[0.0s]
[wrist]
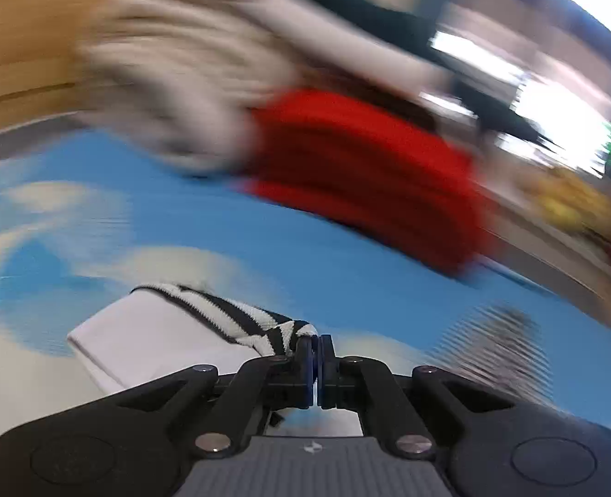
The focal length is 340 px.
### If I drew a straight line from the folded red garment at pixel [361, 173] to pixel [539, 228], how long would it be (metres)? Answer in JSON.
{"value_m": 0.827}

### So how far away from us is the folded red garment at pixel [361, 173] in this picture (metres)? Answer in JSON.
{"value_m": 0.665}

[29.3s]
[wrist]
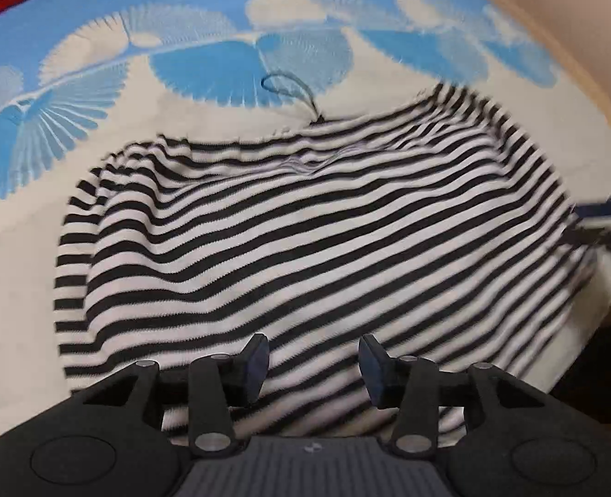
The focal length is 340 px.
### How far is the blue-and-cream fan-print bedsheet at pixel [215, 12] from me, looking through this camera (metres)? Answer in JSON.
{"value_m": 0.403}

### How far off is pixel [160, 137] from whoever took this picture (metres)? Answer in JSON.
{"value_m": 0.280}

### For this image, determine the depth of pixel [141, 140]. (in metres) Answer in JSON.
{"value_m": 0.279}

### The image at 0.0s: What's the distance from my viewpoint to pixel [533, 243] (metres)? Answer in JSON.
{"value_m": 1.052}

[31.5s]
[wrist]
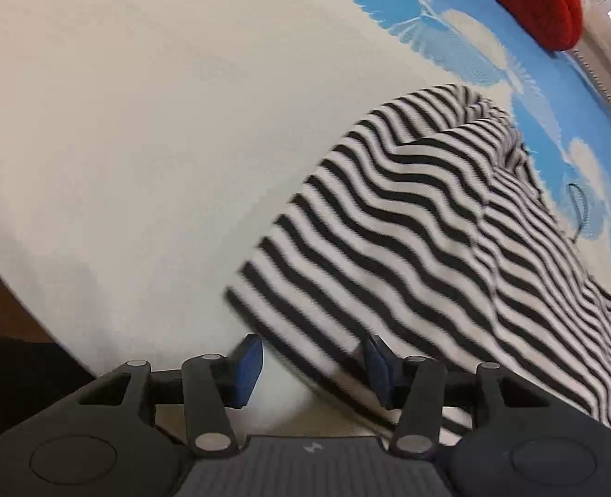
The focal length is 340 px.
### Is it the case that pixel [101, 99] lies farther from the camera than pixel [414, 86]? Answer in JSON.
{"value": false}

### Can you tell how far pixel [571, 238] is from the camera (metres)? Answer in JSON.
{"value_m": 0.333}

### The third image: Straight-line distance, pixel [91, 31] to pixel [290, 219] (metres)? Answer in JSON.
{"value_m": 0.221}

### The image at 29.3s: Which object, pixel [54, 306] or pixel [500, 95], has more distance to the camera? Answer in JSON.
{"value": "pixel [500, 95]"}

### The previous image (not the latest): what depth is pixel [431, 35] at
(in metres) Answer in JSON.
{"value_m": 0.485}

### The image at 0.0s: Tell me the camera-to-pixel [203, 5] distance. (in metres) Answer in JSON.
{"value_m": 0.636}

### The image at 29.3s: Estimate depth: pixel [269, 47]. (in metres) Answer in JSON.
{"value_m": 0.375}

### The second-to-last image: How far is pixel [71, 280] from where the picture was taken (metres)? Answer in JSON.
{"value_m": 0.207}

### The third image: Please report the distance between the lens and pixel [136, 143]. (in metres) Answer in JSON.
{"value_m": 0.176}

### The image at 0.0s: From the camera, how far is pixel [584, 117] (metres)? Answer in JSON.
{"value_m": 1.402}

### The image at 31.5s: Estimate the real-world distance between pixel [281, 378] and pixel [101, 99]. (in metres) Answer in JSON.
{"value_m": 0.201}

